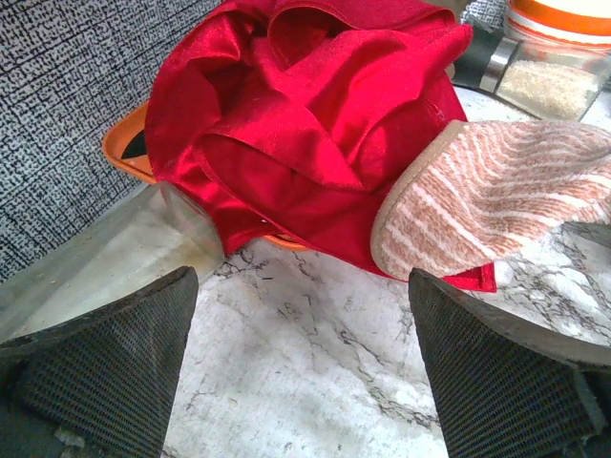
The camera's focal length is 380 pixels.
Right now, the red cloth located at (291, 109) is 0.12 meters from the gripper tips.
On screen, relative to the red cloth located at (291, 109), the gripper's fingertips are lower.
